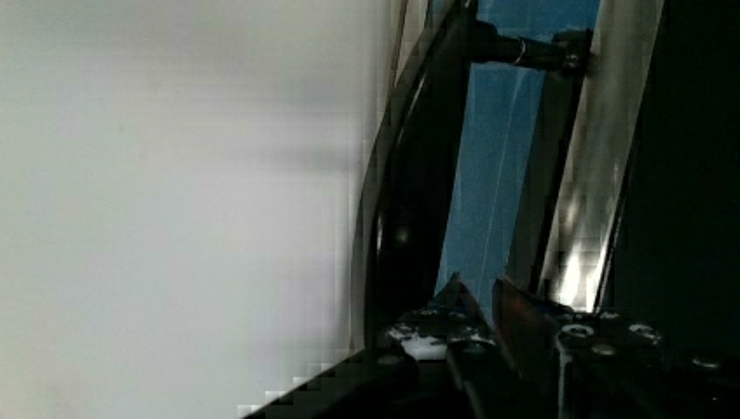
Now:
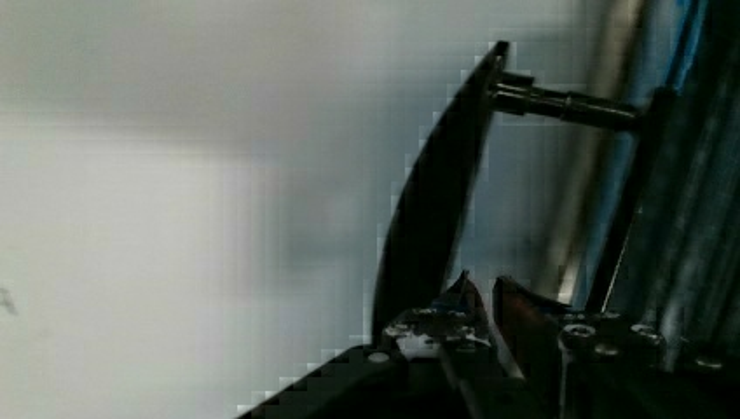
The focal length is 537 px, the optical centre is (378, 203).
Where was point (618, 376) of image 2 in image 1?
on the gripper
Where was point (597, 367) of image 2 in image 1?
on the gripper
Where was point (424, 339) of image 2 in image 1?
on the gripper
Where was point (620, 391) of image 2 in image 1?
on the gripper
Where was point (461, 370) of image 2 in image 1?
on the gripper
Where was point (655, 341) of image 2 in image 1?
on the gripper
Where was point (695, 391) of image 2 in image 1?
on the gripper
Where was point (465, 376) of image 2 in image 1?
on the gripper
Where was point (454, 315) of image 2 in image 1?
on the gripper
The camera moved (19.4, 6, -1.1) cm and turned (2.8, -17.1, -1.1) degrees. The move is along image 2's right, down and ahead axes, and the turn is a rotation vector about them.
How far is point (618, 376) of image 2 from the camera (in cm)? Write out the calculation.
In image 1: it moves with the camera, so can't triangulate
Depth by eye ~ 9.6 cm
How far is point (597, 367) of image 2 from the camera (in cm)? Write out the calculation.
In image 1: it moves with the camera, so can't triangulate
Depth by eye ~ 10.4 cm
